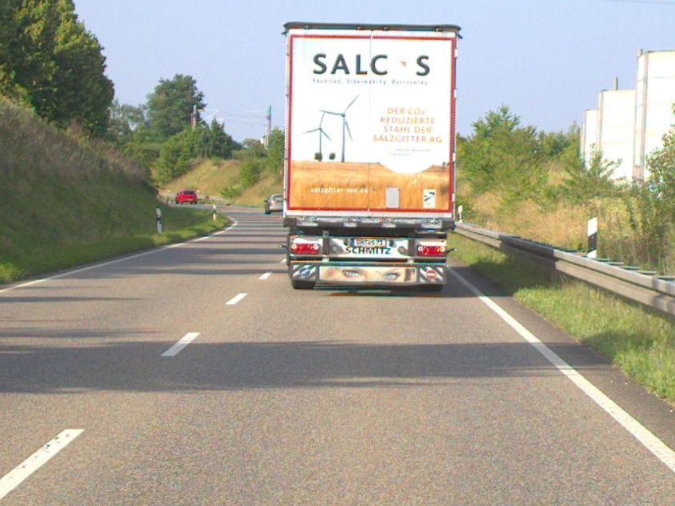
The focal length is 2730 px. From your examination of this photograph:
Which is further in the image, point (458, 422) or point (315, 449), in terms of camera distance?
point (458, 422)

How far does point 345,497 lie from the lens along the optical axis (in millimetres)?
13746

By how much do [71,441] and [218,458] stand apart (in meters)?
1.34

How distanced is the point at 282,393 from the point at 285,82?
19427 mm

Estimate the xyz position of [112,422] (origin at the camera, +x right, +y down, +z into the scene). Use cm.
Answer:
(-148, 110, 1797)

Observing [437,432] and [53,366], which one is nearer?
[437,432]

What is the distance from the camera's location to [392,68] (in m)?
39.6

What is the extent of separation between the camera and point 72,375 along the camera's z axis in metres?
22.3

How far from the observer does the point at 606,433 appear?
17.3 m

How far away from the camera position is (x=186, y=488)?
555 inches

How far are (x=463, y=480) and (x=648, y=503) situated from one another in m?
1.29

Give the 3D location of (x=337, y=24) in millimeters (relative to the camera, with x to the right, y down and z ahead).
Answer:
(-1, -3291, 39472)

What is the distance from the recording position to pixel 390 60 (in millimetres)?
39584

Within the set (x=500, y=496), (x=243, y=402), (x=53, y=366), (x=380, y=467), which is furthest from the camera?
(x=53, y=366)

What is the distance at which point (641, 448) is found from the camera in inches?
648

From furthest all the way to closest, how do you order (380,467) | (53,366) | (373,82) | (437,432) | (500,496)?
(373,82) → (53,366) → (437,432) → (380,467) → (500,496)

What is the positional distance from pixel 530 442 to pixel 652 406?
2.92 metres

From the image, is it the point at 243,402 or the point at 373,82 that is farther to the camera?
the point at 373,82

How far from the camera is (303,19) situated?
39.4m

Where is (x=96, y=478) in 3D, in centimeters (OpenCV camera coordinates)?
(-126, 118, 1435)

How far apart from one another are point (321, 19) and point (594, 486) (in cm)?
2570

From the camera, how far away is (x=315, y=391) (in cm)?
2078

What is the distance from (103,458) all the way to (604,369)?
8987mm
